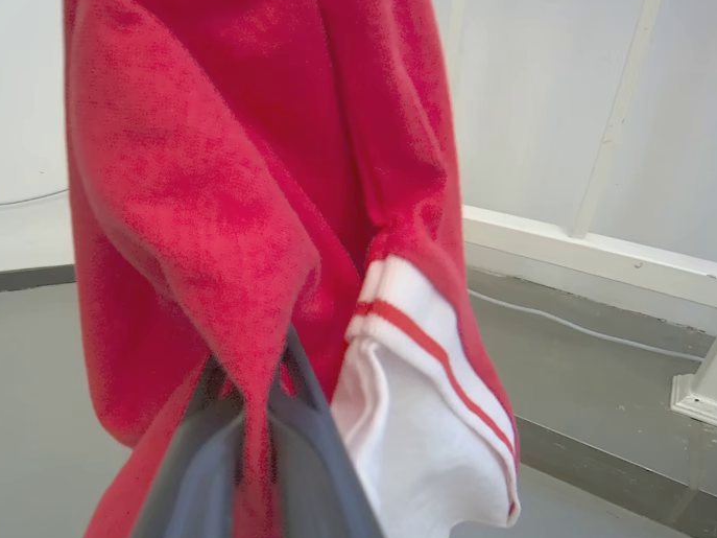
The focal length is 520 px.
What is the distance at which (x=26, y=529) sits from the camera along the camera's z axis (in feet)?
1.73

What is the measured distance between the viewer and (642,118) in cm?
87.2

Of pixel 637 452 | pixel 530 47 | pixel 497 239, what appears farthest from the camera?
pixel 530 47

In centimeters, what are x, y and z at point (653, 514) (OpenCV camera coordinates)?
(34.4, 29.1, 67.3)

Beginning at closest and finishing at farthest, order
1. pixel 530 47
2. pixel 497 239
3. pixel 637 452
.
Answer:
pixel 637 452, pixel 497 239, pixel 530 47

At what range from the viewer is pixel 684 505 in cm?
65.0

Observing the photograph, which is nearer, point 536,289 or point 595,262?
point 595,262

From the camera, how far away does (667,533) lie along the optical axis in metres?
0.67

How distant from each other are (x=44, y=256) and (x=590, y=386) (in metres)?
1.00

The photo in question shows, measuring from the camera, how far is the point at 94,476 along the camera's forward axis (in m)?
0.60

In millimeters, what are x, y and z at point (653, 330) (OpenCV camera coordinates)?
(446, 97, 899)

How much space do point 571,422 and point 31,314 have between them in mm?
896

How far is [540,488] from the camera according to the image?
27.53 inches

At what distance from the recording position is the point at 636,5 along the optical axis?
2.673ft

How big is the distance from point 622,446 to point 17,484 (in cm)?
75.9

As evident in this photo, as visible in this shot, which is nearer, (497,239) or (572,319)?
(497,239)

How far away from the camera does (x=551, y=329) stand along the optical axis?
877 mm

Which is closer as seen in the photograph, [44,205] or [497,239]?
[497,239]

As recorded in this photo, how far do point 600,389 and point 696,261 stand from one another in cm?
19.7

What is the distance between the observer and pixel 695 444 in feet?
2.29

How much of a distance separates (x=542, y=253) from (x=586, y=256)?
0.165ft

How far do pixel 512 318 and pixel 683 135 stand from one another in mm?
354

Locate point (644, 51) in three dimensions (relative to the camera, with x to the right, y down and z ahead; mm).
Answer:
(296, -229, 620)
